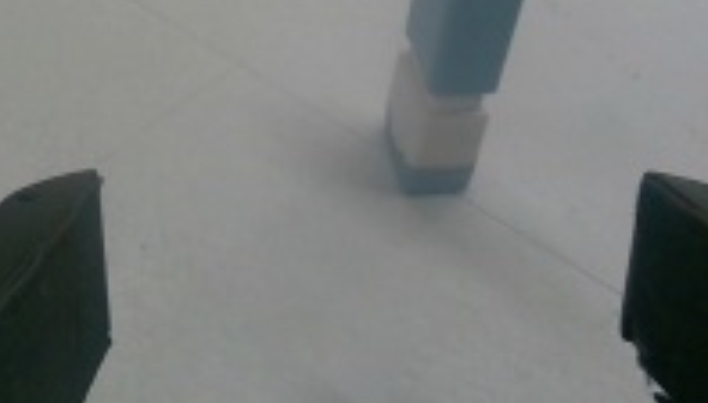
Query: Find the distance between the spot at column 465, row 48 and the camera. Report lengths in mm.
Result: 150 mm.
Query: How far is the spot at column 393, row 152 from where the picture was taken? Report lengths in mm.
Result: 188 mm.
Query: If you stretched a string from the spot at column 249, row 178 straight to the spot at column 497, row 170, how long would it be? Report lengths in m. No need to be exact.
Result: 0.06 m.
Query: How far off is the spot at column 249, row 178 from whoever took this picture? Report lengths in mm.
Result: 182 mm.
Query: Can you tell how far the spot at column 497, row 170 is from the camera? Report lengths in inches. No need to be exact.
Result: 8 in.
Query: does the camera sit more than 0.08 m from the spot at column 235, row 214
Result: Yes.
